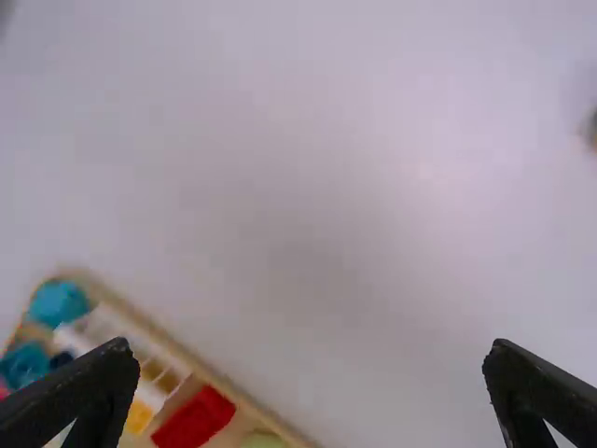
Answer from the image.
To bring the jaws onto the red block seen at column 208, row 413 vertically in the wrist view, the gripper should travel seventeen centimetres down.
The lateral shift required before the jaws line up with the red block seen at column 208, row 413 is seven centimetres left.
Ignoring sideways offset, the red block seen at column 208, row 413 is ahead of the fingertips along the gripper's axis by eleven centimetres.
